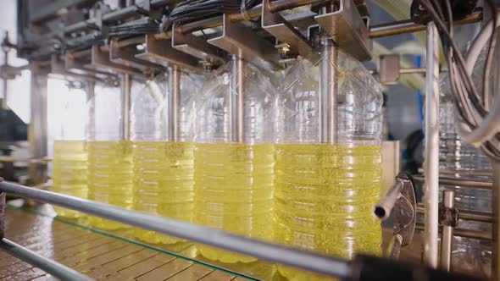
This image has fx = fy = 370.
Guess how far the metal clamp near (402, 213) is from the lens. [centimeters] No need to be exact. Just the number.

45

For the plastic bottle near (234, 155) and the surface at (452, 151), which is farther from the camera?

surface at (452, 151)

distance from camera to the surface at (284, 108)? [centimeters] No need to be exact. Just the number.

65

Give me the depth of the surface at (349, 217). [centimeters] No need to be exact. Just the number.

55

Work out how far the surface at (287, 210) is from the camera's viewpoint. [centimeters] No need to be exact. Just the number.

57

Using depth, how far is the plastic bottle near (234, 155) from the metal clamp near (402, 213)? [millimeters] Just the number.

289

